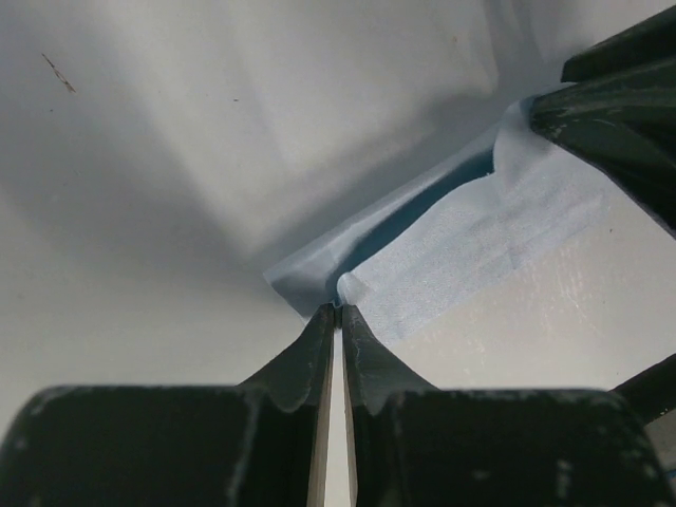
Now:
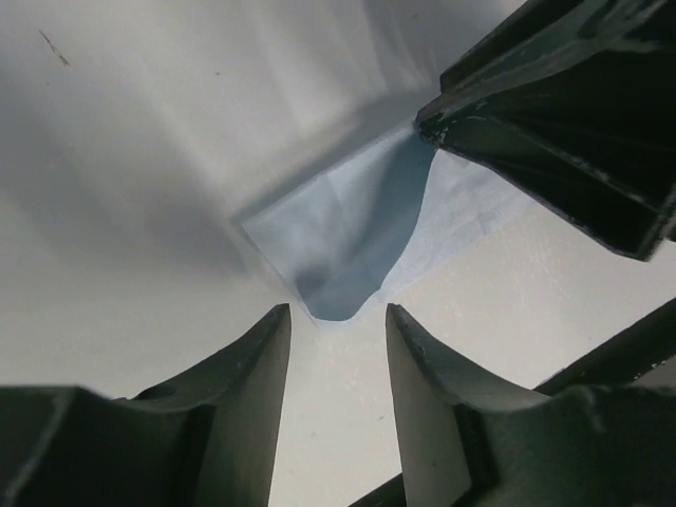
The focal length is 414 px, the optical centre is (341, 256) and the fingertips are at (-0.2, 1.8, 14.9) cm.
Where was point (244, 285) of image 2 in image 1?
[261, 322]
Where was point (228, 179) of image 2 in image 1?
[245, 214]
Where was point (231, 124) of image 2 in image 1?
[249, 155]
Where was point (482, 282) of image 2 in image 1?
[508, 317]
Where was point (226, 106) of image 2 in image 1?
[244, 135]
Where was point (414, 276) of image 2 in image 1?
[437, 311]
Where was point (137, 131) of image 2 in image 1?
[147, 161]
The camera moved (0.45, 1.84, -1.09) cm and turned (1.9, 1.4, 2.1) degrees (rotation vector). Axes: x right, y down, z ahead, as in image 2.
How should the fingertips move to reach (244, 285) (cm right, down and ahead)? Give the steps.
Same point in image 1: (261, 322)
Lens distortion: small
Corrected for the turn = (261, 322) rotated by (-1.9, -1.4, -2.1) degrees = (253, 340)
Disparity in y = 340 - 285 = 55 px
Pixels from centre = 340 - 256 = 84 px
Depth = (focal length × move down - pixels from centre × move ahead) / disparity = (414 × 1.84 - 84 × (-1.09)) / 55 = (761.76 - (-91.56)) / 55 = 853.32 / 55 = 15.5 cm
Right of the camera = (x - centre x) × depth / focal length = (244 - 341) × 15.5 / 414 = -3.6 cm
Down from the camera = (y - centre y) × depth / focal length = (285 - 256) × 15.5 / 414 = 1.1 cm
From the fingertips = (right, down, depth) - fingertips = (-3.6, 1.1, 15.5) - (-0.2, 1.8, 14.9) = (-3.4, -0.7, 0.6) cm
If I closed now, would that point be between the fingertips? maybe
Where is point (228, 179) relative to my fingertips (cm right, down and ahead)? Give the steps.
Same point in image 1: (245, 214)
Lens distortion: small
Corrected for the turn = (245, 214) rotated by (-1.9, -1.4, -2.1) degrees = (233, 231)
Disparity in y = 231 - 179 = 52 px
Pixels from centre = 231 - 256 = -25 px
Depth = (focal length × move down - pixels from centre × move ahead) / disparity = (414 × 1.84 - (-25) × (-1.09)) / 52 = (761.76 - 27.25) / 52 = 734.51 / 52 = 14.1 cm
Right of the camera = (x - centre x) × depth / focal length = (228 - 341) × 14.1 / 414 = -3.8 cm
Down from the camera = (y - centre y) × depth / focal length = (179 - 256) × 14.1 / 414 = -2.6 cm
From the fingertips = (right, down, depth) - fingertips = (-3.8, -2.6, 14.1) - (-0.2, 1.8, 14.9) = (-3.6, -4.4, -0.8) cm
If I closed now, would that point be between the fingertips? no
